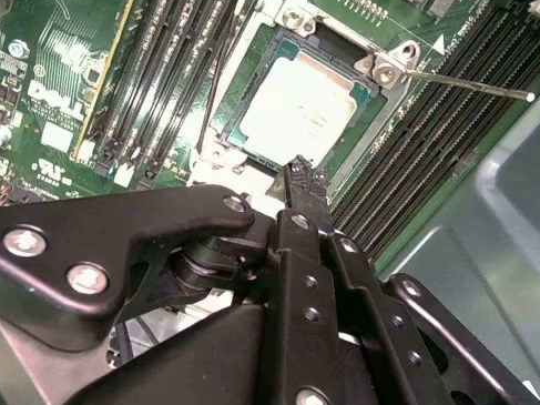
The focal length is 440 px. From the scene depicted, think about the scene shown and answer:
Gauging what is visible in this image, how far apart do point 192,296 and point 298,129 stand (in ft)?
0.365

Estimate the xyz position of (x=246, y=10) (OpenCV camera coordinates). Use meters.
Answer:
(-0.010, -0.079, 0.182)

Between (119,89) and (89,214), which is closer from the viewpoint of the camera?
(89,214)

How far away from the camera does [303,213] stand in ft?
0.455

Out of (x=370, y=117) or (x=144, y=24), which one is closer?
(x=144, y=24)

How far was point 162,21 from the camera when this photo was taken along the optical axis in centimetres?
18.2

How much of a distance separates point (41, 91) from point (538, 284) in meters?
0.222

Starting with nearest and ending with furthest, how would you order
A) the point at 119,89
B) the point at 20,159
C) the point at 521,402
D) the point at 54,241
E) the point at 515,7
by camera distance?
1. the point at 54,241
2. the point at 521,402
3. the point at 515,7
4. the point at 119,89
5. the point at 20,159

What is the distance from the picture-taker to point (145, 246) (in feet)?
0.297

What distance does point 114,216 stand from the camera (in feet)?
0.290

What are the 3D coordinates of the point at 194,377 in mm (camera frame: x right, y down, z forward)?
(-12, 27, 67)

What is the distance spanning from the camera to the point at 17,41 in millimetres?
189

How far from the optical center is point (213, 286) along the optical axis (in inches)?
4.47

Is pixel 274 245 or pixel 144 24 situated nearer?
pixel 274 245

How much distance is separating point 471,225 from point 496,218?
0.043 ft

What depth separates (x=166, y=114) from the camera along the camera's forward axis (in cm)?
20.3

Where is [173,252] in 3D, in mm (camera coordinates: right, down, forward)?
(-25, 13, 112)

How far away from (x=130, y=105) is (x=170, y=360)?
6.14 inches

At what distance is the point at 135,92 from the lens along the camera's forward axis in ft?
0.646

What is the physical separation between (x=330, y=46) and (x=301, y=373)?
0.151m

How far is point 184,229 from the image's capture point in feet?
0.327

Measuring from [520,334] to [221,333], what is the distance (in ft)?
0.419

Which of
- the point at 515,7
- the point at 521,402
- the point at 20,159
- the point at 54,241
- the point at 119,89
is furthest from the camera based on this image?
the point at 20,159
